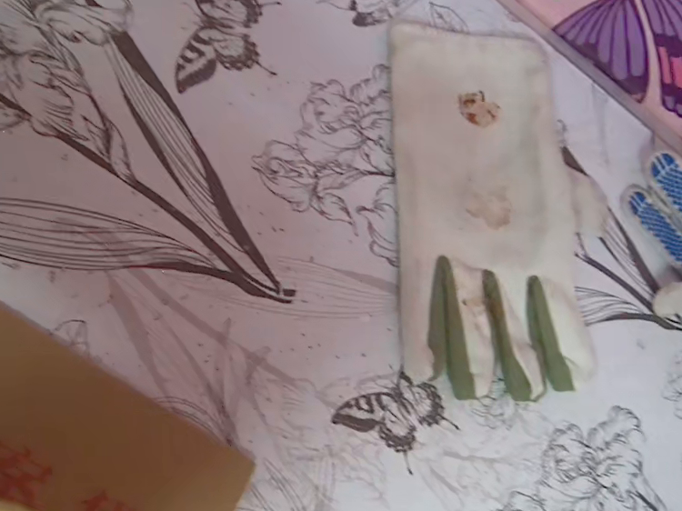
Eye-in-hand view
Q1. Should a centred tool travel towards or away from the right side of the frame to grab the white glove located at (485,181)?
A1. Towards.

Q2. If the frame stays fixed, which way must the picture move to put the white glove in the centre, right or left?
A2. Left.

